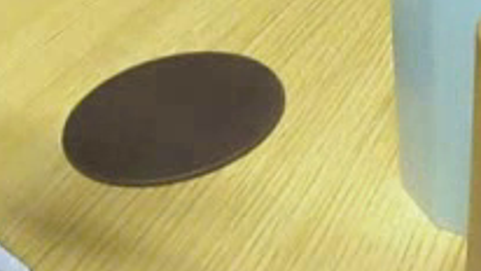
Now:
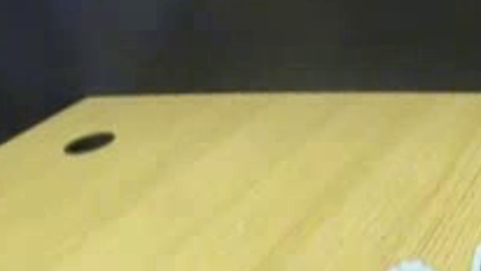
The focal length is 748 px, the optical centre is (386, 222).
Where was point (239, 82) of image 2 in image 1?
out of view
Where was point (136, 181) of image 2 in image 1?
out of view
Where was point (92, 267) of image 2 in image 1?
out of view
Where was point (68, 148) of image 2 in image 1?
out of view
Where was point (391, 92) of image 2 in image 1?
out of view
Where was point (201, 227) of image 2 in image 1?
out of view
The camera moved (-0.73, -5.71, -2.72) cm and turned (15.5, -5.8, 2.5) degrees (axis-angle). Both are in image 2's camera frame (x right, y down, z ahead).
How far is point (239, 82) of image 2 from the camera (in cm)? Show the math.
Match in image 1: out of view, so can't triangulate
Depth ≈ 74.8 cm
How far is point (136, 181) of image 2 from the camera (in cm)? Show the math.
Match in image 1: out of view, so can't triangulate
Depth ≈ 58.5 cm
